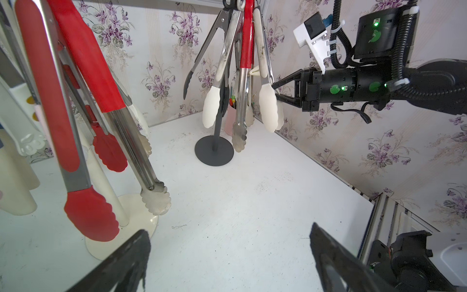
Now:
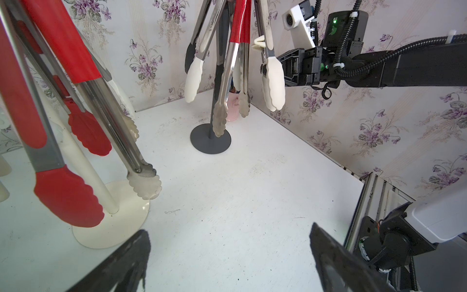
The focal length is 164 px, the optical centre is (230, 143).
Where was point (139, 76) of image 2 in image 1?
[154, 94]
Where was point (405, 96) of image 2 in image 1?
[413, 118]
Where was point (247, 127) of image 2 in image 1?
[254, 142]
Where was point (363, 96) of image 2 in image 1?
[370, 116]
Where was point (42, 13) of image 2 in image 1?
[84, 59]
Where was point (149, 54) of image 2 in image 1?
[164, 74]
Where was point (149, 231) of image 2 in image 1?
[156, 246]
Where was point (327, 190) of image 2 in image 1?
[334, 210]
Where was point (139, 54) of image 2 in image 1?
[154, 75]
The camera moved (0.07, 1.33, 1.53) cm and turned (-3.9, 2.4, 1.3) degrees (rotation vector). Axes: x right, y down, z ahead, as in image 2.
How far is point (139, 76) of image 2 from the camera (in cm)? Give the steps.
Match in image 1: (154, 94)
Lens distortion: small
Corrected for the turn = (154, 94) rotated by (3.9, -2.4, -1.3) degrees = (142, 82)
Parallax in y = 82 - 76 = 6 px, too small to triangulate
Depth ~ 56.1 cm
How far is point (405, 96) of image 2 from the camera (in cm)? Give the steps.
Match in image 1: (413, 118)
Lens distortion: small
Corrected for the turn = (413, 118) rotated by (3.9, -2.4, -1.3) degrees = (400, 104)
Parallax in y = 104 - 96 = 8 px, too small to triangulate
Depth ~ 49.1 cm
